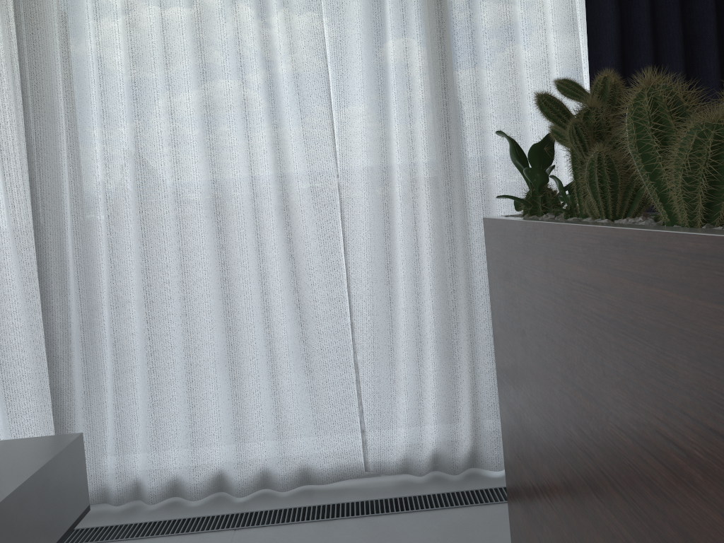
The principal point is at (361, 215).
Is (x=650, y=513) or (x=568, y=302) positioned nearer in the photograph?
(x=650, y=513)

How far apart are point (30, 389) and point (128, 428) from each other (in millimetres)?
394

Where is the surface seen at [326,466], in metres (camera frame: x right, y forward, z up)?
(-0.13, 2.27, -0.91)

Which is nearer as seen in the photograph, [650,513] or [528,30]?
[650,513]

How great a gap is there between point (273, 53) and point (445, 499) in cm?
168

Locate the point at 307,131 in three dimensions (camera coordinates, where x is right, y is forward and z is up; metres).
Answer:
(-0.20, 2.25, 0.30)

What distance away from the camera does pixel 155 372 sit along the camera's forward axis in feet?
7.36

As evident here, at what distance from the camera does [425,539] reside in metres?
1.88

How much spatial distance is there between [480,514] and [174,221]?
1433mm

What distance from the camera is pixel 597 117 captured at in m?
1.01

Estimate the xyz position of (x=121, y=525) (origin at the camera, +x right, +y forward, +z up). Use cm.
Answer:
(-82, 214, -106)

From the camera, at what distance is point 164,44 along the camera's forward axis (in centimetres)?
224

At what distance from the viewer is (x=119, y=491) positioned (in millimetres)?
2255

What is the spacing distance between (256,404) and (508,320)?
1254 mm

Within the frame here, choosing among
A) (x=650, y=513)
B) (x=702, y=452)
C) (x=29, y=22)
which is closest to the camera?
(x=702, y=452)

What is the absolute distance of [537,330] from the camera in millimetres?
1156

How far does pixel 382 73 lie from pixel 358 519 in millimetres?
1508

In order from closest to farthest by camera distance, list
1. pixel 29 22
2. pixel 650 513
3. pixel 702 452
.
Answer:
pixel 702 452 → pixel 650 513 → pixel 29 22

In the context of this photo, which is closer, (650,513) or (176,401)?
(650,513)

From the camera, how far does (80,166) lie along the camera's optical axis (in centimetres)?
222

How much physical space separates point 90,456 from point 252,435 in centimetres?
58

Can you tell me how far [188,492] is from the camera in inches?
88.9

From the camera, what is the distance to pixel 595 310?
862 millimetres
